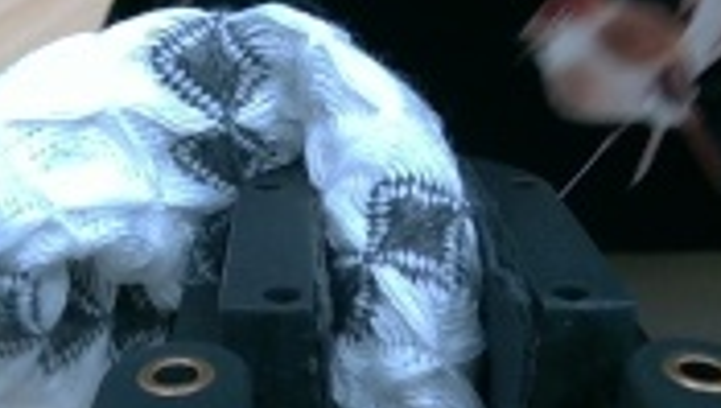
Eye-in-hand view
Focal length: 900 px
Give an estimate of the distance between the bunched white cloth at pixel (72, 241) and the spot at pixel (381, 294). Roughly is fine.
Answer: About 3 cm
Along the viewing direction, how far away is the spot at pixel (315, 249)? Roughly is fine.
Answer: About 9 cm
The bunched white cloth at pixel (72, 241) — depth? Roughly is fine.
Answer: About 9 cm
Depth estimate for the spot at pixel (479, 360), please. Roughly is fine.
Answer: About 9 cm
Tell me the distance between the camera and the spot at pixel (451, 397). Roughly is fine.
Answer: About 9 cm
At what distance from the camera does the spot at pixel (142, 146) appear? Roughly is fine.
Answer: About 10 cm
I want to know how far the spot at pixel (381, 294) is from the camera. Roughly is fine.
Answer: About 9 cm
Compute the depth of the spot at pixel (162, 175) in camera coordinates. Roughly is fine.
Answer: About 10 cm
